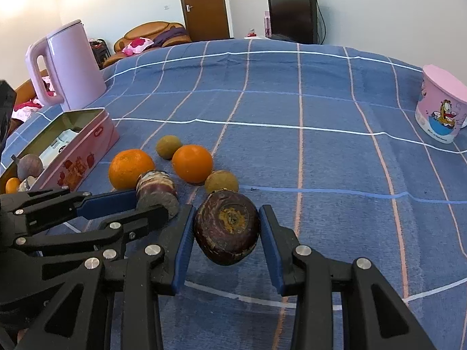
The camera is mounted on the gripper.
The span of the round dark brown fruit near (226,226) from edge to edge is 3 centimetres.
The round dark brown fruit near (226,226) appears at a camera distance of 10 centimetres.
